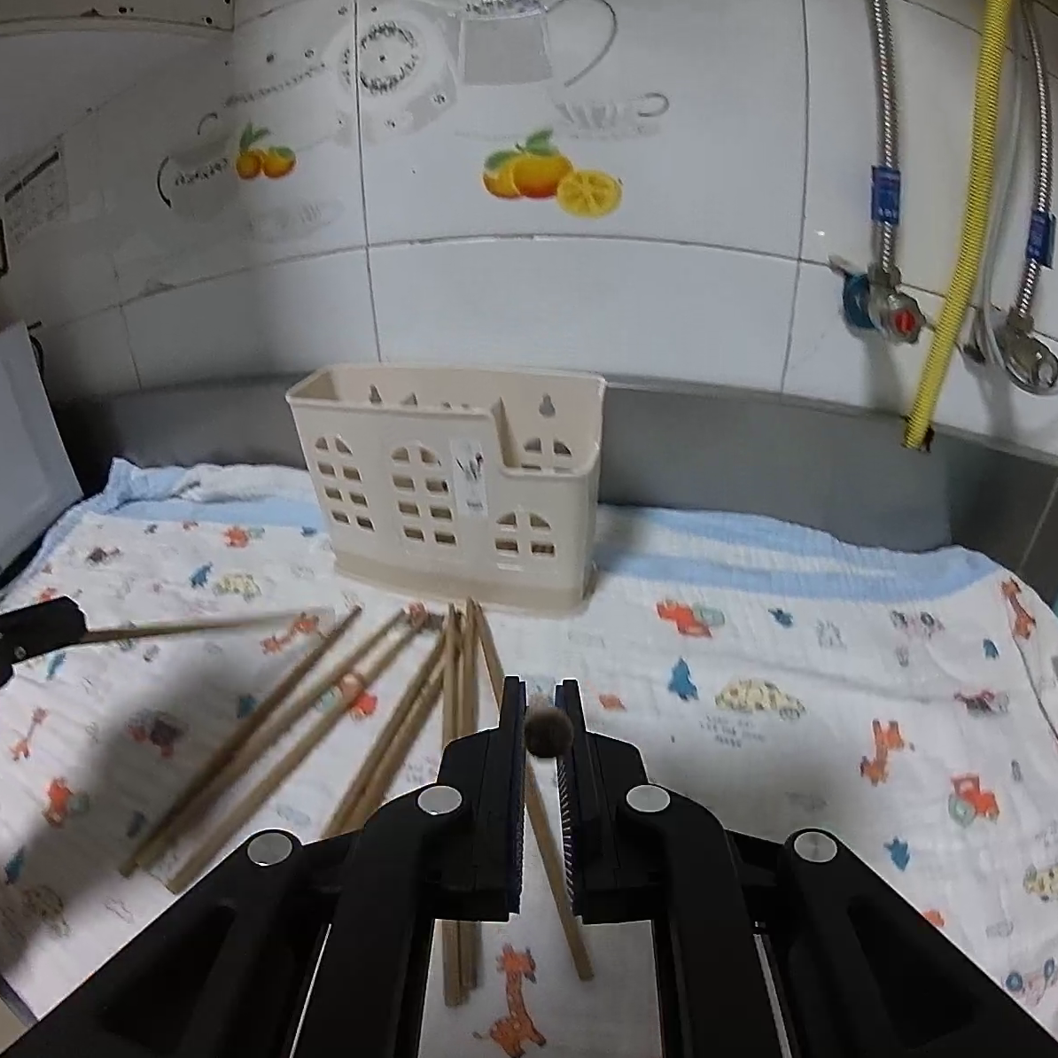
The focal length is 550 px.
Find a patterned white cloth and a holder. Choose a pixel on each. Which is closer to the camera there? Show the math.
Patterned white cloth: pixel (845, 710), depth ≈ 28.0 cm
Holder: pixel (447, 506), depth ≈ 32.2 cm
Depths: 28.0 < 32.2
Closer: patterned white cloth
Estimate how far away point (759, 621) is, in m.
0.35
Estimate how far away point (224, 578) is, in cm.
39.4
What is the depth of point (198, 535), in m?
0.44
